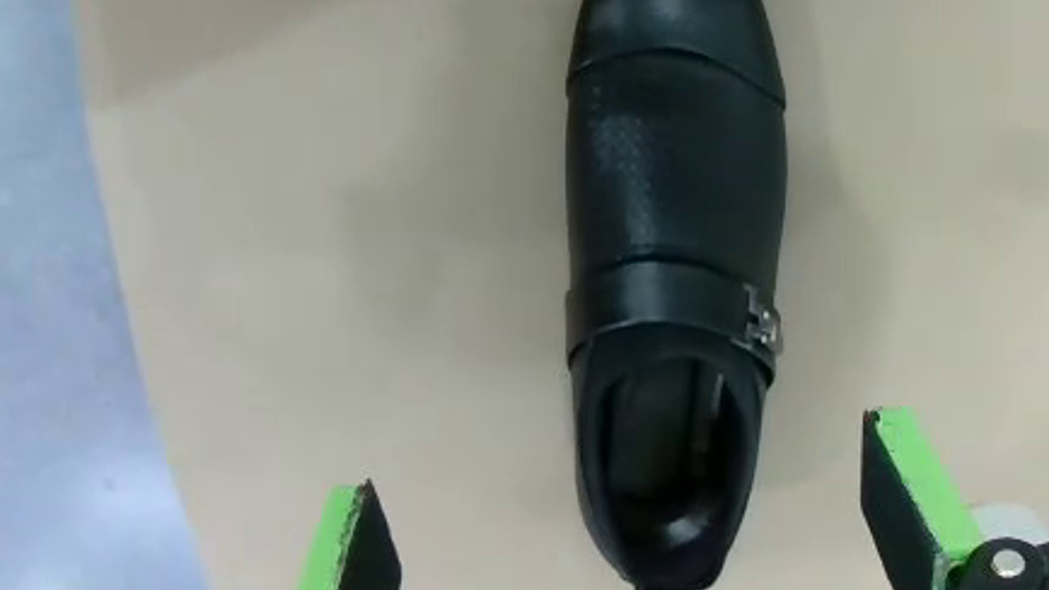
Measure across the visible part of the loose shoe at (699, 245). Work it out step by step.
Physical span ≈ 8.1 cm
Edge pixels: (569, 245), (779, 245)
Apparent span = 779 - 569 = 210 px
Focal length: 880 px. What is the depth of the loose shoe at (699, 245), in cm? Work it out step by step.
Distance = focal length × physical span / apparent span = 880 × 8.1 / 210 = 33.9 cm
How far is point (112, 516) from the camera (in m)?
1.553
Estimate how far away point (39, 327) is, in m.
1.430
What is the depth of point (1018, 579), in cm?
9.0
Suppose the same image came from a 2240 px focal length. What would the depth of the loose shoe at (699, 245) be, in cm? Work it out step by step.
Distance = focal length × physical span / apparent span = 2240 × 8.1 / 210 = 86.4 cm
